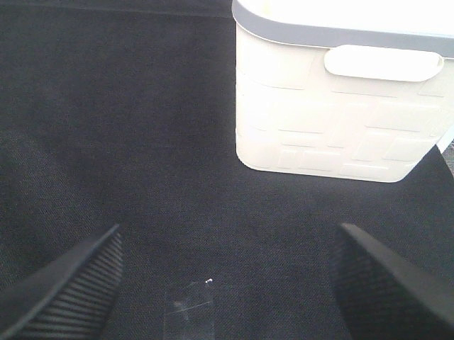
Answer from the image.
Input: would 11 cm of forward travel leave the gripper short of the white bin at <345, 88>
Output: yes
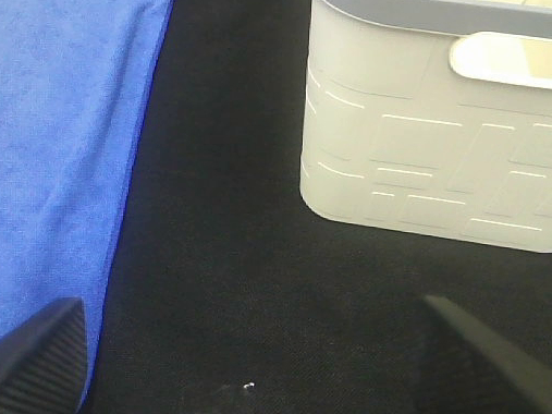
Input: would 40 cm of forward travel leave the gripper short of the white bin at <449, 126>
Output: no
